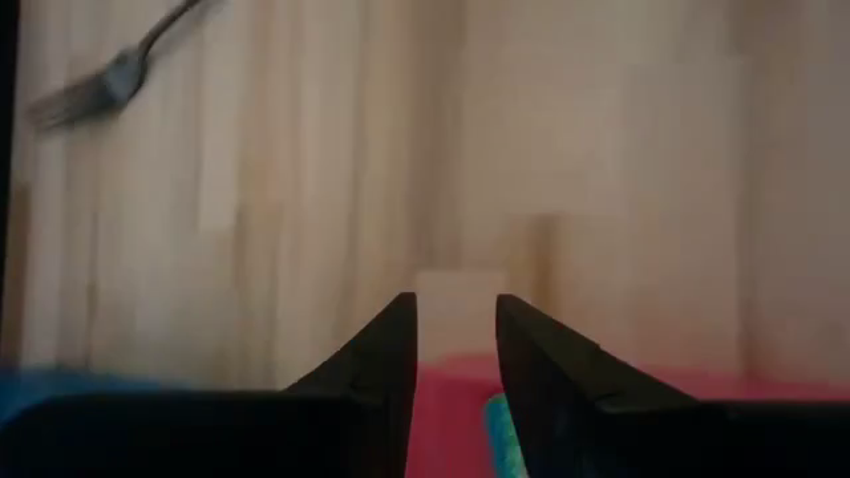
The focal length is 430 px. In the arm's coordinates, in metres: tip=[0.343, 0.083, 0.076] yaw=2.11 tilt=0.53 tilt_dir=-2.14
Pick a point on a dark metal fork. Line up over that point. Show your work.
Dark metal fork: at (101, 93)
Spot straight below the gripper: (500, 309)
Error right in the picture ≈ -0.217 m
Error up in the picture ≈ 0.119 m
Picture right, in the arm's axes = (cos(yaw), sin(yaw)) = (cos(2.11), sin(2.11)) = (-0.513, 0.858)
Picture up, in the arm's axes = (-sin(yaw), cos(yaw)) = (-0.858, -0.513)
Move = error right × picture right + error up × picture up = -0.217 × (-0.513, 0.858) + 0.119 × (-0.858, -0.513) = (0.009, -0.247) m
New position = tip + move = (0.343, 0.083) + (0.009, -0.247) = (0.352, -0.164) m
Distance to move = √(0.009² + (-0.247)²) = 0.247 m
Lined up before moving (within 0.02 m)? 0.247 ≥ 0.02, so no
